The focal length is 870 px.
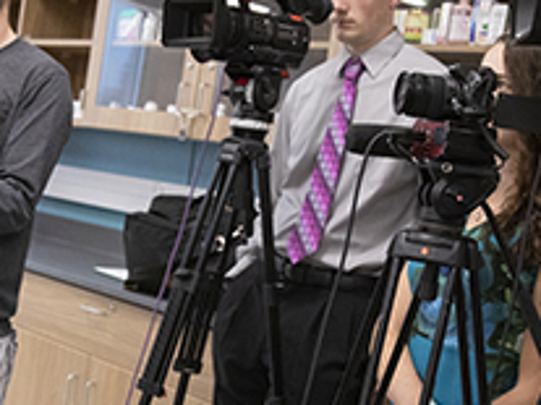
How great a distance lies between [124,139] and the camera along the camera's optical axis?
3965 millimetres

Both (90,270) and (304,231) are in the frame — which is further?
(90,270)

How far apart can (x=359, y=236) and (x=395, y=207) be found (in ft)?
0.35

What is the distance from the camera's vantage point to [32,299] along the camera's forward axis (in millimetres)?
3115

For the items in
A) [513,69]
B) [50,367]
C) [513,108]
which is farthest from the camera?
[50,367]

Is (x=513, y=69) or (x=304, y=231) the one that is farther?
(x=304, y=231)

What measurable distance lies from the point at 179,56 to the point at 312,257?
138 centimetres

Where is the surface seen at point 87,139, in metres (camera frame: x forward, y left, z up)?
(4.14, 0.89, 0.30)

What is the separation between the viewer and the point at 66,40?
3.69 m

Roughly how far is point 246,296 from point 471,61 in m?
1.01

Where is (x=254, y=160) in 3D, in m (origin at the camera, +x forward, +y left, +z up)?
(1.80, 0.04, 0.09)

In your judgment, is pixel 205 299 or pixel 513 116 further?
pixel 205 299

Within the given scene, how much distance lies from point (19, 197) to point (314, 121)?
2.72 feet

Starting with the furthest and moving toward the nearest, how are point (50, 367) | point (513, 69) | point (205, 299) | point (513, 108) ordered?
point (50, 367) > point (205, 299) > point (513, 69) > point (513, 108)

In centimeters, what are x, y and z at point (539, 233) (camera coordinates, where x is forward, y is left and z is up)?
(157, -45, -5)

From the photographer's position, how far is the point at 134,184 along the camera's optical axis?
12.6 ft

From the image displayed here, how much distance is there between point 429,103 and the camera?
1405 mm

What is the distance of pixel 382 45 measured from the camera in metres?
2.25

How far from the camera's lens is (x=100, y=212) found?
13.3 ft

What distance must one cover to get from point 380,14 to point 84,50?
1.84 meters

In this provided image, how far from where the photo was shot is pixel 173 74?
3298 mm

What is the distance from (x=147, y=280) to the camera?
2801mm

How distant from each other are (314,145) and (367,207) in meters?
0.26
